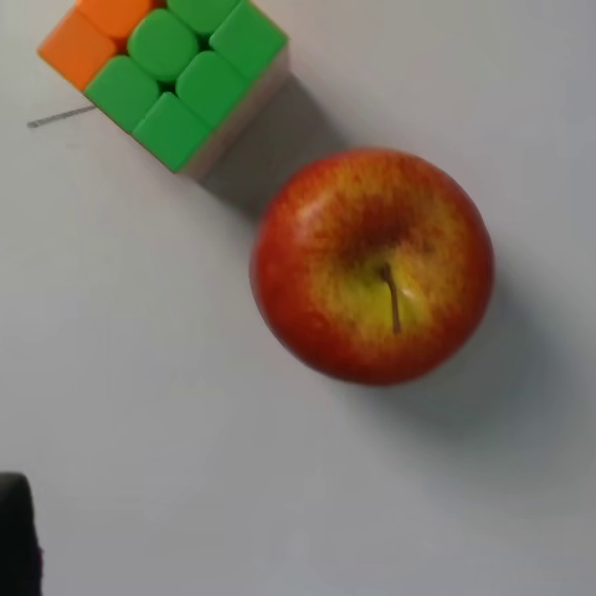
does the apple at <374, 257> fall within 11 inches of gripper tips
yes
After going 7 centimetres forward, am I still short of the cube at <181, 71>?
yes
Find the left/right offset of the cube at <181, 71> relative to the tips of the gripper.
left: 1.6 inches
